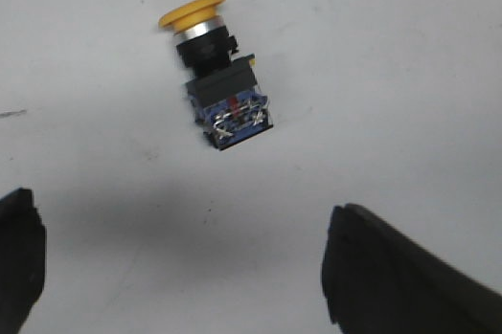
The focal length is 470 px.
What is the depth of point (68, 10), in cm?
26.0
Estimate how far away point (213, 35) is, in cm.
24.3
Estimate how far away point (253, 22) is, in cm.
27.7
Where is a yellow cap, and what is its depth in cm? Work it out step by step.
Location: (198, 11)
Endpoints: (188, 2), (197, 23)
Span in the image = sqrt((197 - 188)^2 + (23 - 2)^2) = 23 px
Actual span ≈ 1.1 cm
Depth = focal length * actual span / span in the image = 470 * 1.1 / 23 = 22.5 cm
